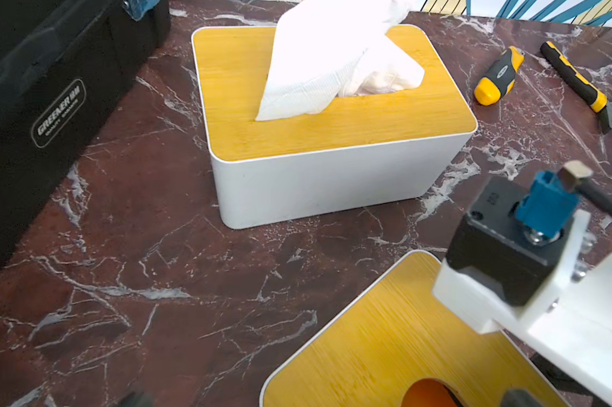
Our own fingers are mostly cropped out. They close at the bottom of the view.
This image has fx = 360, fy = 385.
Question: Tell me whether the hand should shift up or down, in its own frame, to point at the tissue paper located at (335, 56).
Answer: up

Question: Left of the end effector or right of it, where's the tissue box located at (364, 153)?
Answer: right

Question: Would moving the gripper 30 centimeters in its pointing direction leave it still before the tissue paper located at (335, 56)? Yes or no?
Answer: No.

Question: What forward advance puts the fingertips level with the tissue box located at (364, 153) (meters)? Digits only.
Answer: 0.191

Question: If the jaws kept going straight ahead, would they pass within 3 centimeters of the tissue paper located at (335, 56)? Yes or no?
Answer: No.

